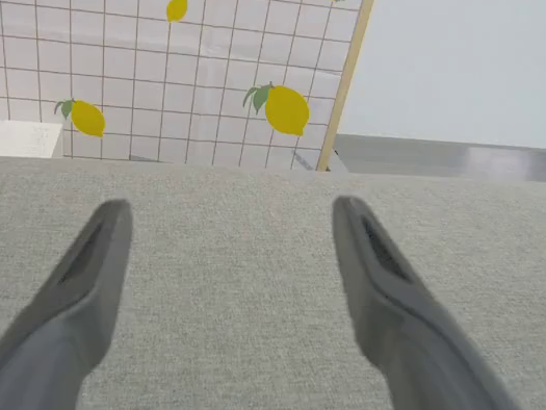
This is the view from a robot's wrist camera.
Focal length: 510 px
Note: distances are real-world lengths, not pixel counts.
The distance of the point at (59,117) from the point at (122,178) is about 0.503 m.
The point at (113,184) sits 0.309 m from the camera.
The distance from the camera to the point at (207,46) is 0.735 m.
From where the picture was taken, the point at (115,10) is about 0.680 m away.
